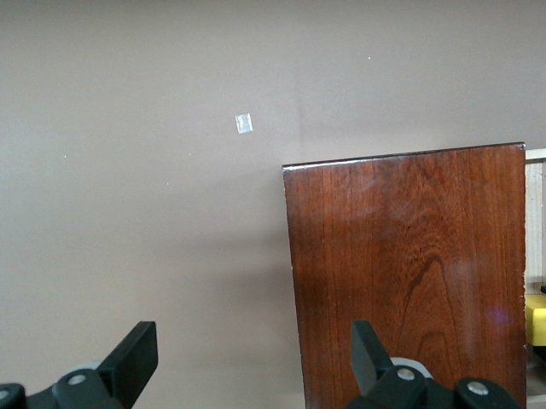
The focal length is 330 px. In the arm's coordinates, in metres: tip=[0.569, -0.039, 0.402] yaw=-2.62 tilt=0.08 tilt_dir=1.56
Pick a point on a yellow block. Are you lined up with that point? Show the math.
Yellow block: at (533, 314)
Where the gripper would land: (278, 207)
Offset right in the picture ≈ 0.327 m
Offset up in the picture ≈ -0.119 m
Picture right, in the arm's axes = (cos(yaw), sin(yaw)) = (cos(-2.62), sin(-2.62)) = (-0.867, -0.498)
Picture up, in the arm's axes = (-sin(yaw), cos(yaw)) = (0.498, -0.867)
Move = offset right × picture right + offset up × picture up = 0.327 × (-0.867, -0.498) + (-0.119) × (0.498, -0.867) = (-0.343, -0.060) m
Target = tip + move = (0.569, -0.039) + (-0.343, -0.060) = (0.226, -0.099) m
Distance to move = √((-0.343)² + (-0.060)²) = 0.348 m
Lined up (within 0.02 m)? 0.348 ≥ 0.02, so no
